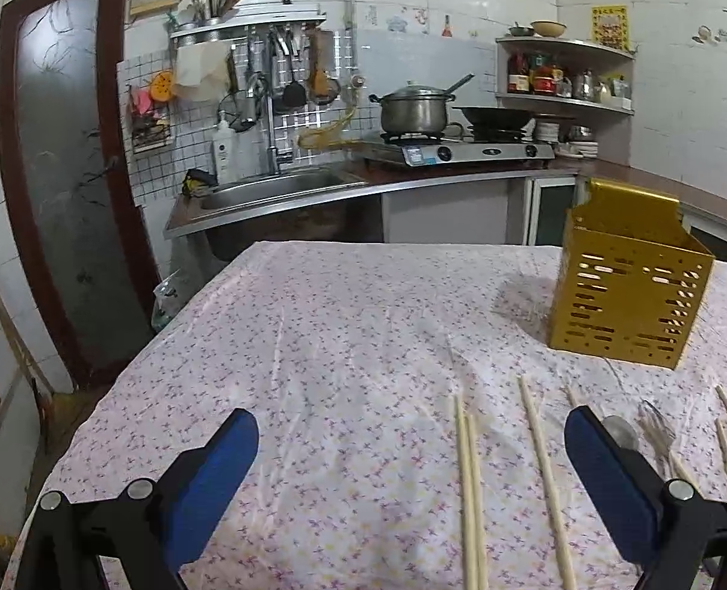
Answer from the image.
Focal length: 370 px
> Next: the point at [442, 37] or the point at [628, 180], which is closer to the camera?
The point at [628, 180].
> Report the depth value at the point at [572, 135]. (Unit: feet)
About 5.5 feet.
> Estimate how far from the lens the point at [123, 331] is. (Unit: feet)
About 4.7 feet.
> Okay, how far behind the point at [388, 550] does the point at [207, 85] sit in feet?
About 2.9 feet.
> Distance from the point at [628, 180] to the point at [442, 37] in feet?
About 3.5 feet.
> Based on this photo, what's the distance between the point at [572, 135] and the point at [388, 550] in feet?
About 7.0 feet.
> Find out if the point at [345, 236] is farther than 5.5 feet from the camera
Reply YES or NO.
NO.
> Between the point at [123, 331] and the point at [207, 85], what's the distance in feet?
About 3.6 feet.
